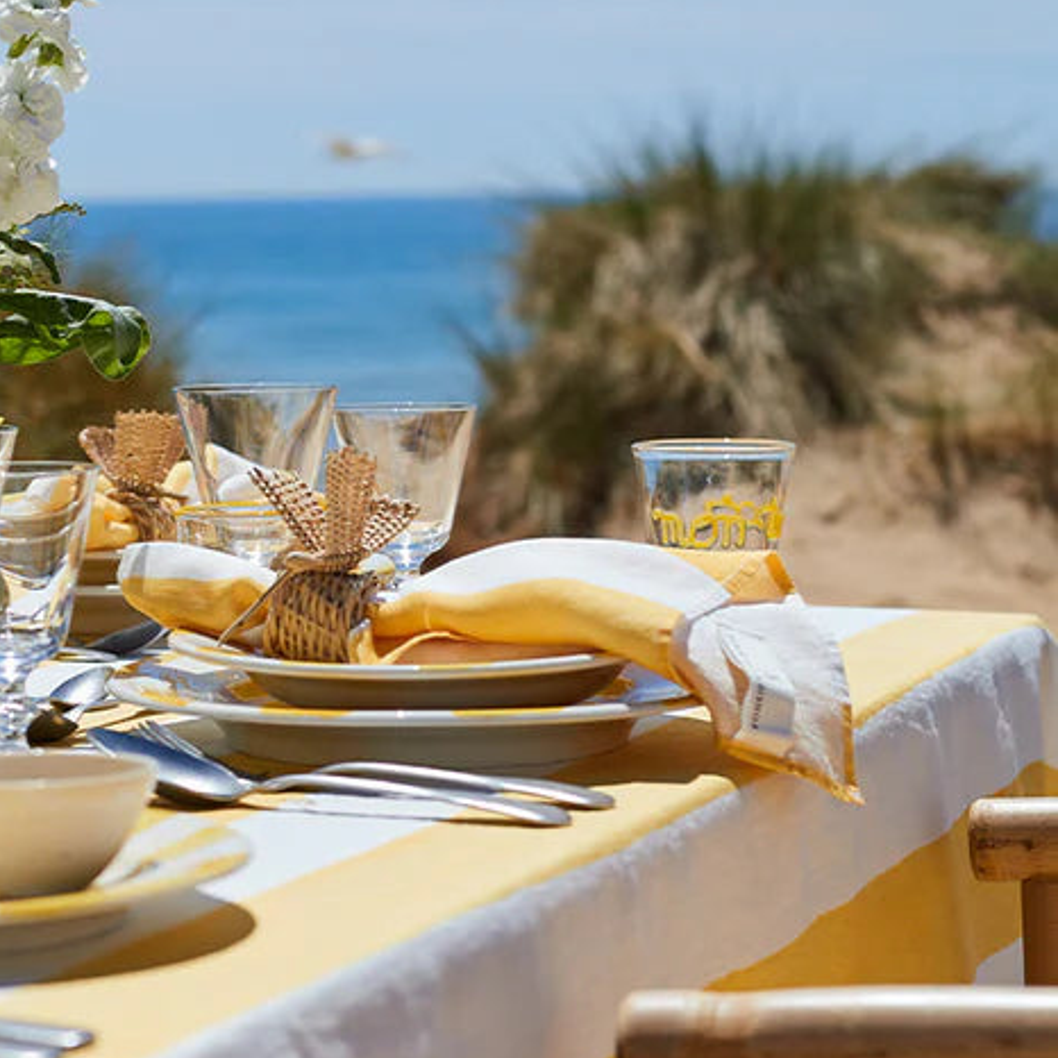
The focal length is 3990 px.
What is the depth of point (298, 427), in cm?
214.6
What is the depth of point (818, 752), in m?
1.855
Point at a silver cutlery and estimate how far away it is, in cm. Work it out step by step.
Pixel: (341, 779)
Endpoints: (94, 741), (607, 804)
Size in pixels = sqrt((607 - 94)^2 + (804 - 741)^2) = 517 px
Actual size ≈ 23.4 cm
Distance from the camera = focal length * actual size / size in pixels = 3990 * 23.4 / 517 = 180.6 cm
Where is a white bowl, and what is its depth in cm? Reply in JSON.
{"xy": [35, 816], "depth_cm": 152.8}
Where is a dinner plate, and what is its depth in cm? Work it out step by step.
Pixel: (400, 727)
Endpoints: (114, 689), (691, 702)
Size in pixels = sqrt((691 - 114)^2 + (702 - 689)^2) = 577 px
Actual size ≈ 27.2 cm
Distance from the camera = focal length * actual size / size in pixels = 3990 * 27.2 / 577 = 188.1 cm
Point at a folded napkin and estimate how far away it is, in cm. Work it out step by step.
Pixel: (600, 611)
Endpoints: (121, 561), (843, 668)
Size in pixels = sqrt((843 - 121)^2 + (668 - 561)^2) = 730 px
Actual size ≈ 34.9 cm
Distance from the camera = focal length * actual size / size in pixels = 3990 * 34.9 / 730 = 190.8 cm
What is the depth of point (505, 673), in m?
1.889
